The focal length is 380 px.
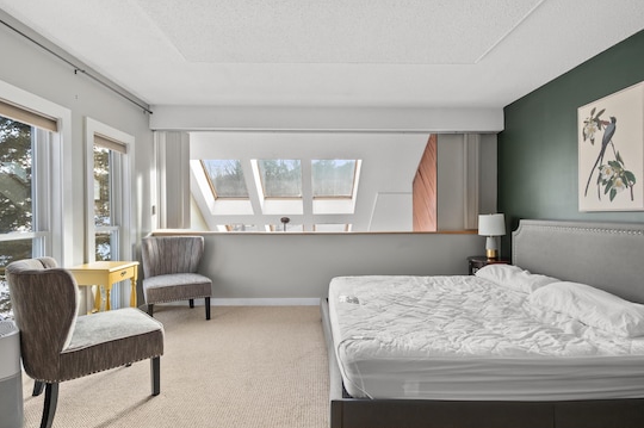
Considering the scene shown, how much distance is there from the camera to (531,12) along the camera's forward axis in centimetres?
230

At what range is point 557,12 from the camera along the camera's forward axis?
2320 mm

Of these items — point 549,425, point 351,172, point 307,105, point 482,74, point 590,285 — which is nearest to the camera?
point 549,425

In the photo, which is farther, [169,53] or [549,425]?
[169,53]

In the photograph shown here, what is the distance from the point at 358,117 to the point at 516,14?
2.34m

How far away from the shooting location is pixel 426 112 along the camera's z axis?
4569 millimetres

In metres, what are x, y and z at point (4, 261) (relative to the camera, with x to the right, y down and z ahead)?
(-2.13, 0.32, 2.54)

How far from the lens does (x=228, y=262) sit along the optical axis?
4.61 metres

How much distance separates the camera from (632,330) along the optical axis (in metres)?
2.02

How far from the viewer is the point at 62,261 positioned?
2.97 metres

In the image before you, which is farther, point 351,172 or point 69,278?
point 351,172

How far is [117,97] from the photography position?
3772 mm

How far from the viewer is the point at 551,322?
2.34 metres

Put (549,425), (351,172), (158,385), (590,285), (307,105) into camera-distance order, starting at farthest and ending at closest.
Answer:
1. (351,172)
2. (307,105)
3. (590,285)
4. (158,385)
5. (549,425)

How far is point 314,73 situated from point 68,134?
208 centimetres

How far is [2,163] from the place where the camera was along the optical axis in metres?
2.55

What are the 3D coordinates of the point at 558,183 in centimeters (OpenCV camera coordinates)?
(217, -29, 351)

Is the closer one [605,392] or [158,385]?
[605,392]

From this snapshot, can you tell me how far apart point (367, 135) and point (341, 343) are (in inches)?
146

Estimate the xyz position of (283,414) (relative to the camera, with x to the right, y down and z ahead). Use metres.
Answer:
(-0.22, 1.13, 2.15)

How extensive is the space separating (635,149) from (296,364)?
9.27 feet

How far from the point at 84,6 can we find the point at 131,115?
1.95m

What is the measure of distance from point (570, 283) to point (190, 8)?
314 cm
